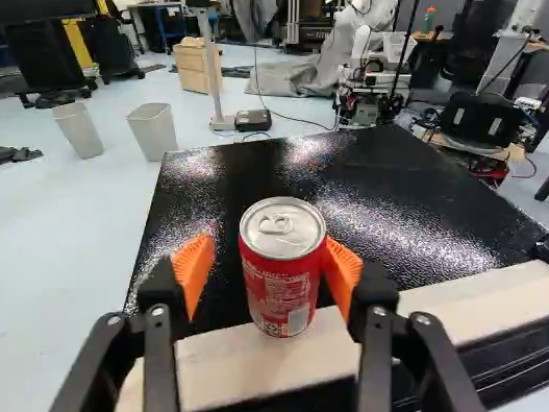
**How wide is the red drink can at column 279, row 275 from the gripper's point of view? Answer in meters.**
My estimate is 0.052 m.

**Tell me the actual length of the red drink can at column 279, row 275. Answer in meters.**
It measures roughly 0.111 m.

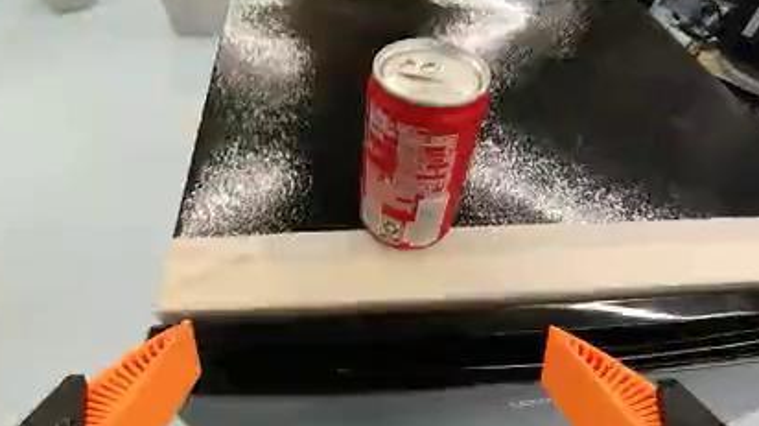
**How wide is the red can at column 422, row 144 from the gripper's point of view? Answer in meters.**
My estimate is 0.056 m.

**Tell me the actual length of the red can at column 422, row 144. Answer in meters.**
It measures roughly 0.113 m.

